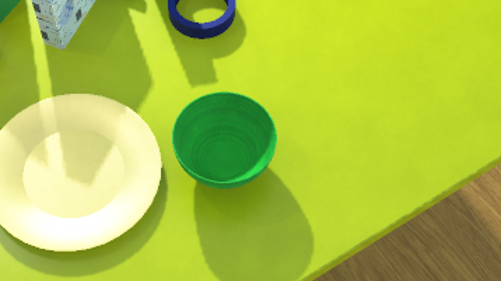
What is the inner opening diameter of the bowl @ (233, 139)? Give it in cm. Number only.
12.7

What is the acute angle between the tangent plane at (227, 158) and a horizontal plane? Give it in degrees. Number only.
0

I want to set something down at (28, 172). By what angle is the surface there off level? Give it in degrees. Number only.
2

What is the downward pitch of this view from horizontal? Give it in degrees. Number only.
61

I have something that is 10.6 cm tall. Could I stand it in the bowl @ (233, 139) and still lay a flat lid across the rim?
No.

